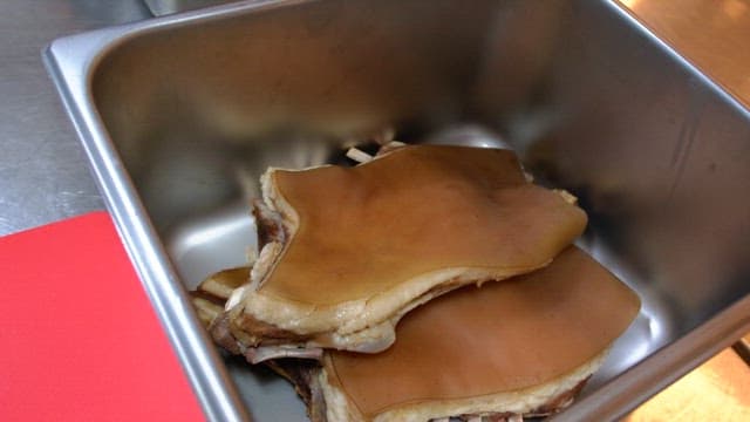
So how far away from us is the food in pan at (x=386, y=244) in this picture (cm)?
I'd estimate 64.5 centimeters.
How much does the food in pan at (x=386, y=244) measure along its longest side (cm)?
around 21.0 centimeters
